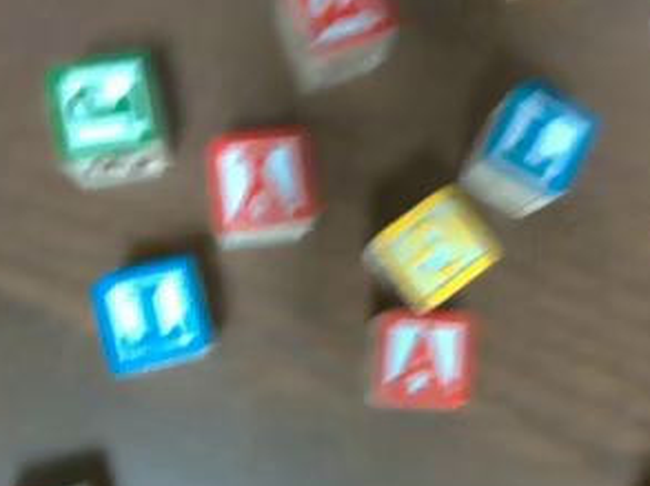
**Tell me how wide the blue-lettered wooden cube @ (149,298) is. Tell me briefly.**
The real width of the blue-lettered wooden cube @ (149,298) is roughly 3.3 cm.

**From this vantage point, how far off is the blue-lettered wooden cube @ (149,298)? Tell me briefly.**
Looking through the camera, the blue-lettered wooden cube @ (149,298) is about 22.4 cm away.

